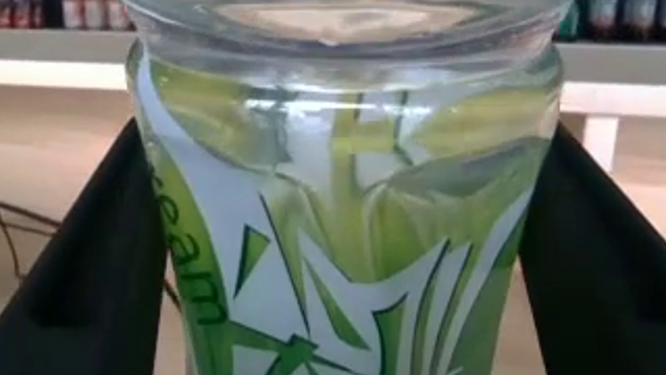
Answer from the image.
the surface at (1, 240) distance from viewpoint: 62.2 cm.
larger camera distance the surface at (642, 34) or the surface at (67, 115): The surface at (642, 34).
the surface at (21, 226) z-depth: 63.4 cm.
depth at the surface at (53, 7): 201.7 cm.
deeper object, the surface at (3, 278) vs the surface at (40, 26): The surface at (40, 26).
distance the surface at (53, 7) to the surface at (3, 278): 167.3 cm.
